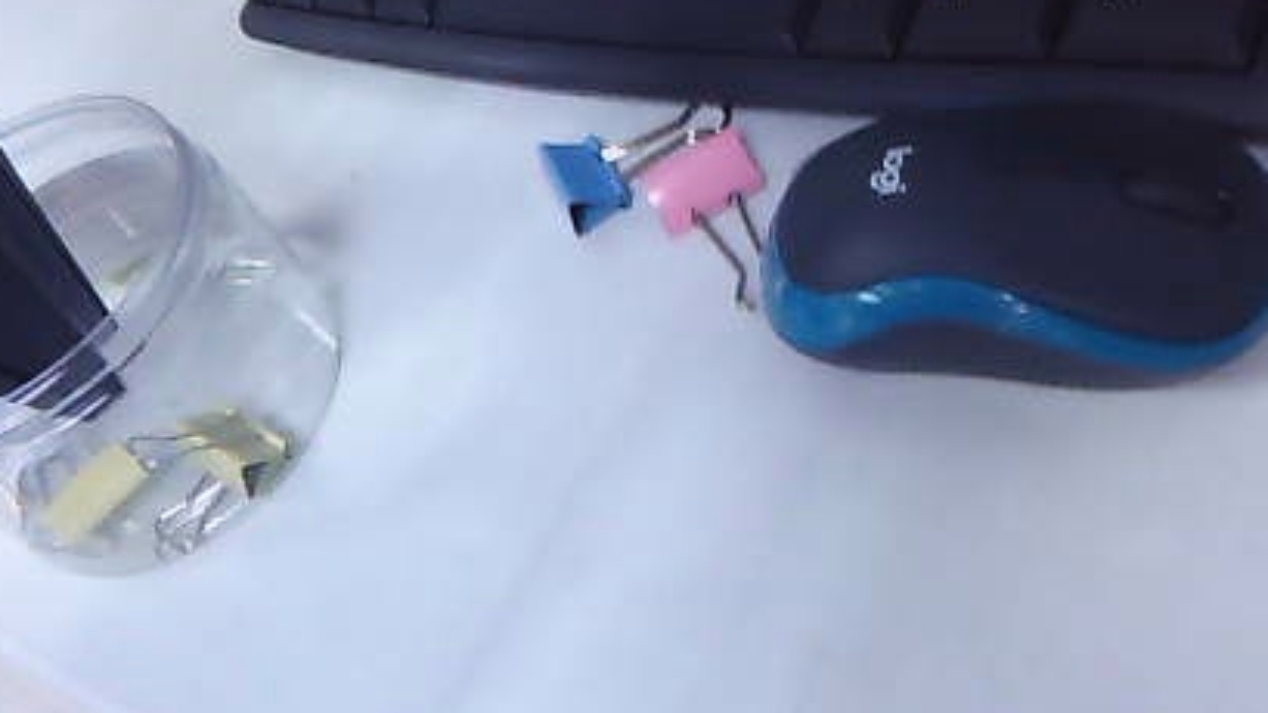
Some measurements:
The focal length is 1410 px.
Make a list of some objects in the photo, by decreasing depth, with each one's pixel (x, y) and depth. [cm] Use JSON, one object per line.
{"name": "teal binder clip", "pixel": [584, 178], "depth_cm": 35.5}
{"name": "blue binder clip", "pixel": [593, 178], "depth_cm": 35.4}
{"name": "pink binder clip", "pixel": [714, 175], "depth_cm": 33.8}

